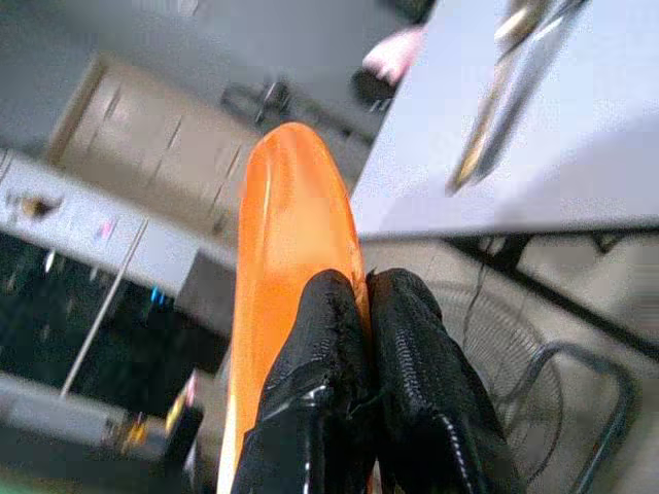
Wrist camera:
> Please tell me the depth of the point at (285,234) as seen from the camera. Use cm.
17.5 cm
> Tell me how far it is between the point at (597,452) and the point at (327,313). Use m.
0.930 m
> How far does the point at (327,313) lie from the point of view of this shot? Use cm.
7.2 cm
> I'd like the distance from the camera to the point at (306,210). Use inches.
6.3 in
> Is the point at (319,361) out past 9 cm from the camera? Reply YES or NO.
NO
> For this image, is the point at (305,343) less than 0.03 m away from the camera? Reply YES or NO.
NO
